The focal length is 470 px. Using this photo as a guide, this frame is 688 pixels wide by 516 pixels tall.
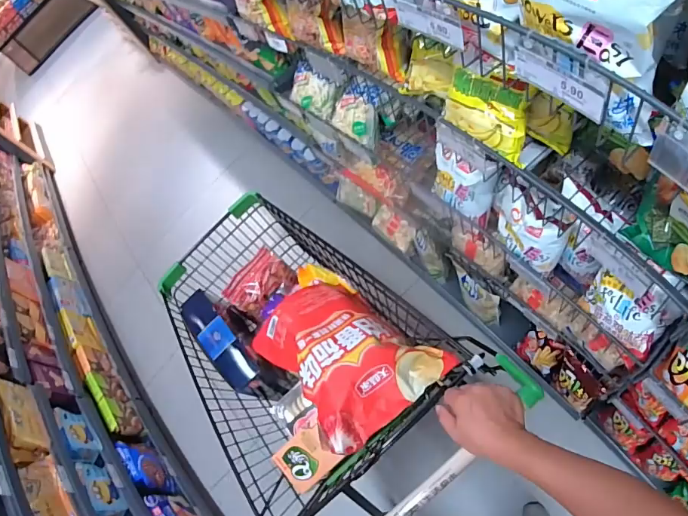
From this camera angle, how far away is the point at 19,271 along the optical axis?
1861mm

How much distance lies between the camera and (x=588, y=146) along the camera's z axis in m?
0.696

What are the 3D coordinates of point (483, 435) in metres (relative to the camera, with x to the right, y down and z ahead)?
(0.171, 0.216, 0.522)

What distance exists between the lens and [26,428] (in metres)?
1.127

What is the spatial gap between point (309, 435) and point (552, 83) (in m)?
0.790

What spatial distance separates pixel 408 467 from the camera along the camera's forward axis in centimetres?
127.9

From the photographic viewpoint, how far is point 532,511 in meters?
1.154

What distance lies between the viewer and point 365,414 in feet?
2.617

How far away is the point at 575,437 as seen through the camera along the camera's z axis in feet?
4.000

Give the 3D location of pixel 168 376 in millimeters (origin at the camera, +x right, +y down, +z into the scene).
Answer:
(-796, 497, 1930)

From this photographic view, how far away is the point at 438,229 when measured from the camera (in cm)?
135.2

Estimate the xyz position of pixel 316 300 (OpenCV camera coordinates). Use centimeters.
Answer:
(-5.7, 8.9, 98.3)

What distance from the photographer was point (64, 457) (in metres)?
1.192

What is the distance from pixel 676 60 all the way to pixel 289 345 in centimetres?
83.8
